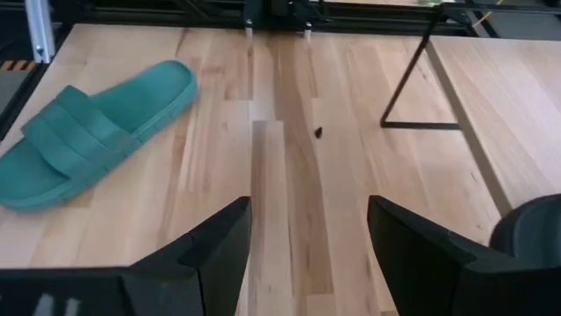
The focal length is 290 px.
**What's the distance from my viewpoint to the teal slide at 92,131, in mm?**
The teal slide at 92,131 sits about 319 millimetres away.

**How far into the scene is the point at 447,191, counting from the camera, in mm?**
Roughly 364 millimetres.

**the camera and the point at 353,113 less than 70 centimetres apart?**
yes

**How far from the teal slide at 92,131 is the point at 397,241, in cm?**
roughly 34.4 centimetres

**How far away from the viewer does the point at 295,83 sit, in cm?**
Approximately 45.8 centimetres.

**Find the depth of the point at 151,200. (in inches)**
Roughly 13.2 inches.

